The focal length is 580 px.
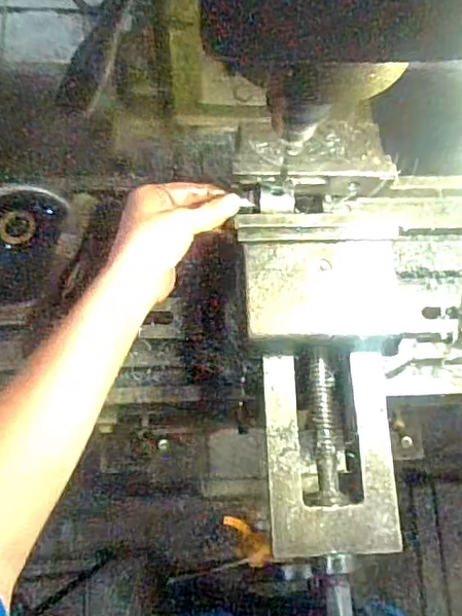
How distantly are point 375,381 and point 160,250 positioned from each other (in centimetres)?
19.1

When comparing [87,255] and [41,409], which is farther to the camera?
[87,255]

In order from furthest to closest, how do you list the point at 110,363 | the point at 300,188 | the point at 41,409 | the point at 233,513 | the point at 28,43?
the point at 28,43 > the point at 233,513 > the point at 300,188 > the point at 110,363 > the point at 41,409

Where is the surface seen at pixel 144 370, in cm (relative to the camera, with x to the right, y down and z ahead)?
(-7.8, 5.7, 52.8)

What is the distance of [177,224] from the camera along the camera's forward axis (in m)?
0.433

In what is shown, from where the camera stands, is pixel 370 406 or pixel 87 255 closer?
pixel 370 406

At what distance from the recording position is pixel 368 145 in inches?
18.99

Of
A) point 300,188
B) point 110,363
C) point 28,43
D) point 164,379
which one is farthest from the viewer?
point 28,43

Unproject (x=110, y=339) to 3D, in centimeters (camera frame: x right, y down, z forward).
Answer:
(-8.3, 2.2, 40.2)

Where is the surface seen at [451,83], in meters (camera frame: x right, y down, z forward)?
(0.274, -0.280, 0.716)

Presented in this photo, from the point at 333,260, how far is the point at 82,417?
27.0 centimetres

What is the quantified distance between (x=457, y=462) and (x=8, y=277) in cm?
57.4

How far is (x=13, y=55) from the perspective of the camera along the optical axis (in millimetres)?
1665

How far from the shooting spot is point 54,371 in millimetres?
366

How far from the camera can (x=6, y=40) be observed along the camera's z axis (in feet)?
5.399

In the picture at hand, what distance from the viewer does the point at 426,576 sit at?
2.263ft

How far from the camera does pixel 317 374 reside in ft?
1.503

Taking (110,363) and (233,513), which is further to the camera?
(233,513)

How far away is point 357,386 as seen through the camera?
44.6 centimetres

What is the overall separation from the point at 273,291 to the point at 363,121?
0.175 meters

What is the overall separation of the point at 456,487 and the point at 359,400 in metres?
0.371

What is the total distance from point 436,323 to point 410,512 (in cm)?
30.9

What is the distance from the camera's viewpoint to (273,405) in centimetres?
43.7
